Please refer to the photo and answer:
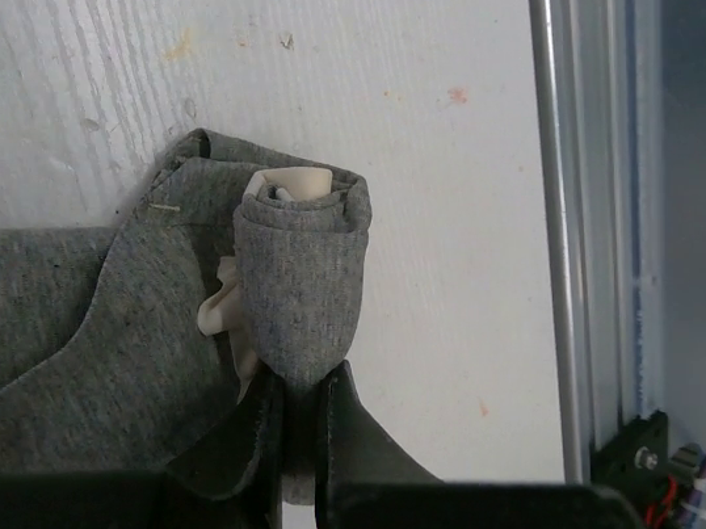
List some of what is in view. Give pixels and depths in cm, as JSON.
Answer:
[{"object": "short roll", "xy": [302, 273], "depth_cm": 11.3}, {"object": "grey underwear", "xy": [57, 345], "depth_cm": 11.4}]

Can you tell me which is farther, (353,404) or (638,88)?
(638,88)

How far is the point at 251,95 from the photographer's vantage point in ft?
0.464

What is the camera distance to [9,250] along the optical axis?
10.8cm

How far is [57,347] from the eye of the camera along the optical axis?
11.4cm

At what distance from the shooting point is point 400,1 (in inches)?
6.65

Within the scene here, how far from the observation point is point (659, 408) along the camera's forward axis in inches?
12.37

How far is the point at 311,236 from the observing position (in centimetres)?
11.2

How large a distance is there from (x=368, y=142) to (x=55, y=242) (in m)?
0.096

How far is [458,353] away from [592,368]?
10.5 centimetres

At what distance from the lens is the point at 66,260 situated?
114mm

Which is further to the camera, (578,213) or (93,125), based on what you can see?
(578,213)

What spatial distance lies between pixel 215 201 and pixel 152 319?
0.033m

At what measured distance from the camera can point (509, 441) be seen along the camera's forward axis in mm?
237

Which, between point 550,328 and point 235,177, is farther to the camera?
point 550,328

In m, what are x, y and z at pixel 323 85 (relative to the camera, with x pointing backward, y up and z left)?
(-0.155, 0.053, 0.009)

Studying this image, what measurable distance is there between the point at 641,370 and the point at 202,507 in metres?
0.315

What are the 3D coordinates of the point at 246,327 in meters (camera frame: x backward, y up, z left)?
(-0.132, -0.016, 0.028)
